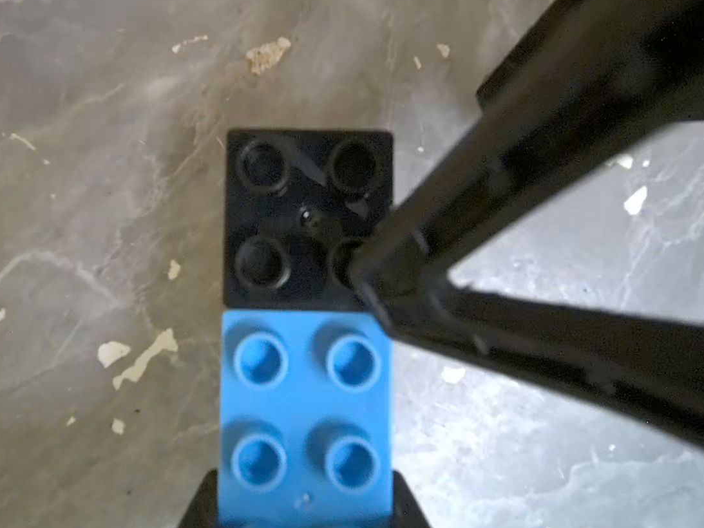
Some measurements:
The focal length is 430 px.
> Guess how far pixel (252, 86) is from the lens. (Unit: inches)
5.3 inches
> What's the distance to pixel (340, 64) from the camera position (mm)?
140 millimetres
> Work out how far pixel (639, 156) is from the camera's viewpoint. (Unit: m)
0.155 metres
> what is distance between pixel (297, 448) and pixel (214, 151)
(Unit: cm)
9.0 centimetres
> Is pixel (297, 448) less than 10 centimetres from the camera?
yep
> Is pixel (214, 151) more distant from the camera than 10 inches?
nope
